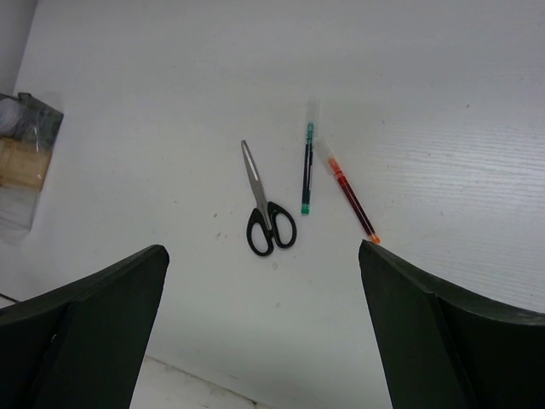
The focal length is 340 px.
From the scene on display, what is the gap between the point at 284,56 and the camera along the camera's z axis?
44.8 cm

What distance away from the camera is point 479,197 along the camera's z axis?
0.338m

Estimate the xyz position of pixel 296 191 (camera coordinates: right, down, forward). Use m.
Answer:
(0.028, -0.019, 0.411)

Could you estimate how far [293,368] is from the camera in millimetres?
380

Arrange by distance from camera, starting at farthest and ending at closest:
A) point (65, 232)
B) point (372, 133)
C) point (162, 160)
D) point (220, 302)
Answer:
1. point (65, 232)
2. point (162, 160)
3. point (220, 302)
4. point (372, 133)

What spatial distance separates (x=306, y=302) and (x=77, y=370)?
0.323m

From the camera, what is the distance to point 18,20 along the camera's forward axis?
26.70 inches

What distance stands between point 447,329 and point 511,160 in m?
0.334

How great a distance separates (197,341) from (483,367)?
1.371ft

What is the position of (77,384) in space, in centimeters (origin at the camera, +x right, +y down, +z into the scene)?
(-4.9, 4.4, 8.2)

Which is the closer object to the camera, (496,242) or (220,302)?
(496,242)

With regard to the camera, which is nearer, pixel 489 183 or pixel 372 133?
pixel 489 183

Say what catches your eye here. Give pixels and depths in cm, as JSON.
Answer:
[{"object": "scissors", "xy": [266, 214], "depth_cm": 41.6}, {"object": "containers", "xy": [21, 163], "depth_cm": 55.6}]

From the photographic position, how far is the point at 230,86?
1.551 ft

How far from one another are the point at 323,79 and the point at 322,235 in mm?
195

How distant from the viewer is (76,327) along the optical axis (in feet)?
0.267

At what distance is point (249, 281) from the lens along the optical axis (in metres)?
0.416

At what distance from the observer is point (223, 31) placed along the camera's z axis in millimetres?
493
